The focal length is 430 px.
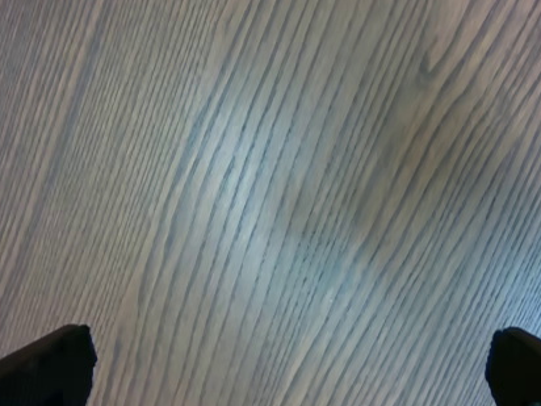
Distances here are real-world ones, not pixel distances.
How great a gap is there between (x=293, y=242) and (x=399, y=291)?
75mm

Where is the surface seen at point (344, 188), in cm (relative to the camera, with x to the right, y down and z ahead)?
(4.7, -0.9, 26.9)

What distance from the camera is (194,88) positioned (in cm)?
27.7

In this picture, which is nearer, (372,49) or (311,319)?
(372,49)

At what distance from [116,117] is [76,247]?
0.310ft

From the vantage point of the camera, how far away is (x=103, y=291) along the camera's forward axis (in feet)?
0.993

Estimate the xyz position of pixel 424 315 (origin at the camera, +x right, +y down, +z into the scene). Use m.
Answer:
(0.099, 0.072, 0.270)

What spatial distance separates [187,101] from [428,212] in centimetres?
17.0

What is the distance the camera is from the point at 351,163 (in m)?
0.267

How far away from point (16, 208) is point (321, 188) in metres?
0.214

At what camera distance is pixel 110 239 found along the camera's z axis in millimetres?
297

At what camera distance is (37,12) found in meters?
0.289

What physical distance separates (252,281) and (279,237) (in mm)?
35

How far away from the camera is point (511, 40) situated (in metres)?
0.244

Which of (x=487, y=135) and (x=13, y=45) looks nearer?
(x=487, y=135)

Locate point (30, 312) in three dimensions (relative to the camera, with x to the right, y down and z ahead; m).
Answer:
(-0.171, 0.078, 0.313)

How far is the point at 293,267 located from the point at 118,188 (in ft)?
0.423

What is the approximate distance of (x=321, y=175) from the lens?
270 mm

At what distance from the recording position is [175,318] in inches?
11.67

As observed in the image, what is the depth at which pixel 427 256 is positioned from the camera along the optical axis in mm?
265
